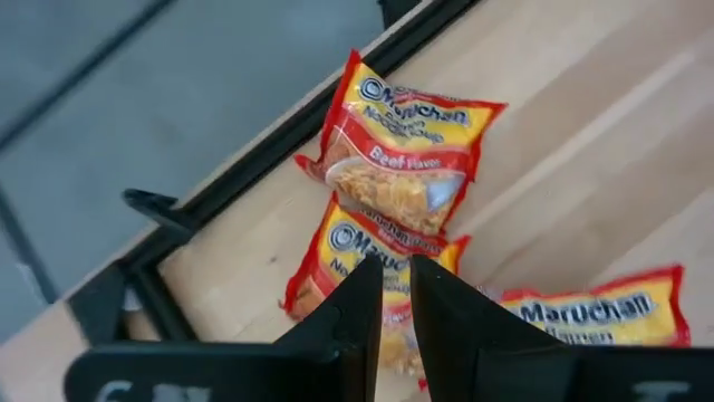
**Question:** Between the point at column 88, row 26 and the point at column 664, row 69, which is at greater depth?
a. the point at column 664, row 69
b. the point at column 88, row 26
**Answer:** b.

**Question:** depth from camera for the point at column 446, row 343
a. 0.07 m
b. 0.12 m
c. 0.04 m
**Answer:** a.

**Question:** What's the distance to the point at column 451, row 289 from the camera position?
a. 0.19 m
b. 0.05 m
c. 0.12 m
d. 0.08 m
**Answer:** d.

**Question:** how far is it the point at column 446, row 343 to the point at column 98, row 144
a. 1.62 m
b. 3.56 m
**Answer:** a.

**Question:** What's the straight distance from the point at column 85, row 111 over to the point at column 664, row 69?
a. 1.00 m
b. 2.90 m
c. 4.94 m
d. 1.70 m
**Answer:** d.

